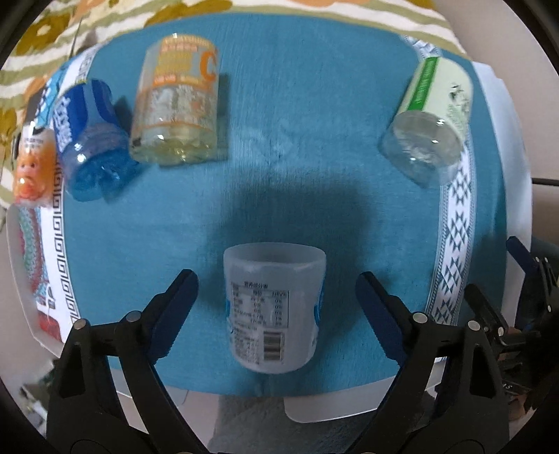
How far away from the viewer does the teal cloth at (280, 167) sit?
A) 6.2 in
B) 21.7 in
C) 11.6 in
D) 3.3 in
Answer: A) 6.2 in
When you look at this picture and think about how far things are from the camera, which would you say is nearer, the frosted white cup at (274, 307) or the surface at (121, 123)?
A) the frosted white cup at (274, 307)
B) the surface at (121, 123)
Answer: A) the frosted white cup at (274, 307)
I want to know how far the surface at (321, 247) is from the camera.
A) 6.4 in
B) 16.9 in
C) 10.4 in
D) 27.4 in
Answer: A) 6.4 in
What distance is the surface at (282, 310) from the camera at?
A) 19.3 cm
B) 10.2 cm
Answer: B) 10.2 cm
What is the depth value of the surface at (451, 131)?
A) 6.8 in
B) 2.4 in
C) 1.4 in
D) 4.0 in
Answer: D) 4.0 in
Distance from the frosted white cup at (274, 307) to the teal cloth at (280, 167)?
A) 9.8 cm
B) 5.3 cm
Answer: A) 9.8 cm
